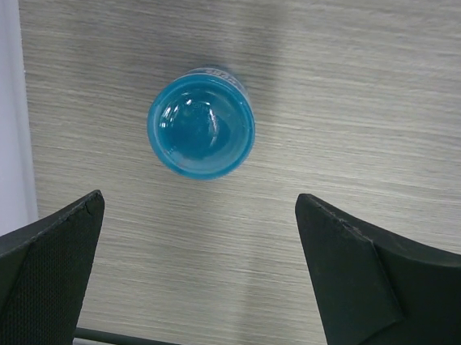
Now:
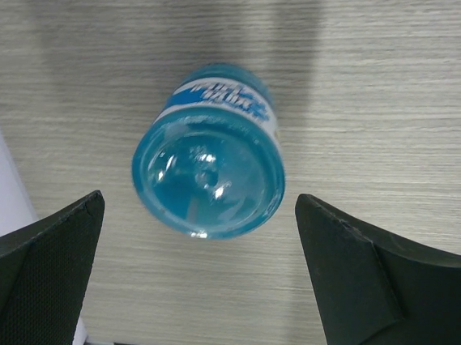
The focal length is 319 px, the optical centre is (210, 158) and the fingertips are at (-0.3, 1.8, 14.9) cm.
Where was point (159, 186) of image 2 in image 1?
[166, 130]
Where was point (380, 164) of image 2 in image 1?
[323, 159]
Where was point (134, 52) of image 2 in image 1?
[152, 48]
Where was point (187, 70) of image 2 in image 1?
[189, 67]
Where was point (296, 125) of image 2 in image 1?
[264, 119]
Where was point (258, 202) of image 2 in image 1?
[233, 158]
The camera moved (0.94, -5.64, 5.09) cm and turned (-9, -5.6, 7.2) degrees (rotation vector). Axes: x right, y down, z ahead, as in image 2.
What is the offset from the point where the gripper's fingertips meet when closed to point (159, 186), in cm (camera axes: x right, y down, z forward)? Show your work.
Same point in image 1: (166, 130)
Lens distortion: small
Corrected for the turn = (166, 130) rotated by (9, 5.6, -7.2) degrees = (190, 83)
Disparity in y = 83 - 186 = -103 px
Pixels from centre = 83 - 158 = -75 px
Depth = (focal length * move down - pixels from centre * move ahead) / disparity = (319 * (-5.64) - (-75) * 5.09) / (-103) = (-1799.16 - (-381.75)) / (-103) = -1417.41 / (-103) = 13.8 cm
Right of the camera = (x - centre x) * depth / focal length = (159 - 210) * 13.8 / 319 = -2.2 cm
Down from the camera = (y - centre y) * depth / focal length = (186 - 158) * 13.8 / 319 = 1.2 cm
From the fingertips = (right, down, depth) - fingertips = (-2.2, 1.2, 13.8) - (-0.3, 1.8, 14.9) = (-1.9, -0.6, -1.1) cm
Would closing now pinch that exact spot? maybe
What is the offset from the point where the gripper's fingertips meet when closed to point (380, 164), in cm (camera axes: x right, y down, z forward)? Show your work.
Same point in image 1: (323, 159)
Lens distortion: small
Corrected for the turn = (323, 159) rotated by (9, 5.6, -7.2) degrees = (358, 90)
Disparity in y = 90 - 164 = -74 px
Pixels from centre = 90 - 158 = -68 px
Depth = (focal length * move down - pixels from centre * move ahead) / disparity = (319 * (-5.64) - (-68) * 5.09) / (-74) = (-1799.16 - (-346.12)) / (-74) = -1453.04 / (-74) = 19.6 cm
Right of the camera = (x - centre x) * depth / focal length = (380 - 210) * 19.6 / 319 = 10.4 cm
Down from the camera = (y - centre y) * depth / focal length = (164 - 158) * 19.6 / 319 = 0.4 cm
From the fingertips = (right, down, depth) - fingertips = (10.4, 0.4, 19.6) - (-0.3, 1.8, 14.9) = (10.7, -1.4, 4.7) cm
Would closing now pinch that exact spot? no
